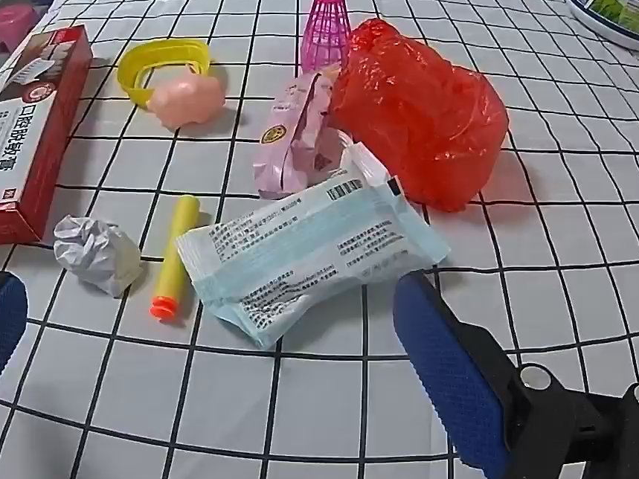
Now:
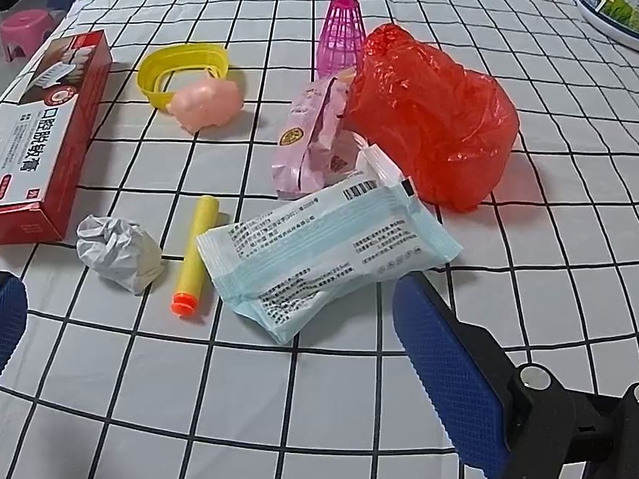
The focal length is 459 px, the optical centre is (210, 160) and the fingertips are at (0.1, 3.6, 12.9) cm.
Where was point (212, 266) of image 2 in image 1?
[192, 269]
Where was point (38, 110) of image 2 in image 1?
[16, 107]
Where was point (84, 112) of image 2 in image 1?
[63, 109]
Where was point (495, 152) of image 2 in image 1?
[484, 150]
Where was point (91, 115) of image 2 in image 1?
[70, 112]
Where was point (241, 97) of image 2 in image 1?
[222, 93]
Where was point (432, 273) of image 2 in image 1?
[424, 274]
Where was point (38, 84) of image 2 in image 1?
[16, 80]
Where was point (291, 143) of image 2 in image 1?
[274, 141]
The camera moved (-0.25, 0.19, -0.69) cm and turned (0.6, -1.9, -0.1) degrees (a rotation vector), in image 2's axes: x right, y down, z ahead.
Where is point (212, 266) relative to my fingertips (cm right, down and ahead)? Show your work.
In image 1: (192, 269)
Lens distortion: small
Corrected for the turn = (192, 269) rotated by (-0.6, 1.9, 0.1) degrees = (207, 274)
Parallax in y = 274 - 266 = 8 px, too small to triangulate
Depth by eye ≈ 21.9 cm
Right of the camera = (x - centre x) × depth / focal length = (212 - 210) × 21.9 / 459 = 0.1 cm
Down from the camera = (y - centre y) × depth / focal length = (266 - 160) × 21.9 / 459 = 5.1 cm
From the fingertips = (right, down, depth) - fingertips = (0.1, 5.1, 21.9) - (0.1, 3.6, 12.9) = (0.0, 1.5, 9.0) cm
Would closing now pinch that exact spot? no
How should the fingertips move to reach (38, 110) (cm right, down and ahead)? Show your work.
In image 1: (16, 107)
Lens distortion: too large to triangulate
Depth by eye ≈ 30.4 cm
Right of the camera ≈ -12.1 cm
Down from the camera ≈ -3.5 cm
From the fingertips = (right, down, depth) - fingertips = (-12.1, -3.5, 30.4) - (0.1, 3.6, 12.9) = (-12.2, -7.1, 17.5) cm
Would closing now pinch that exact spot? no
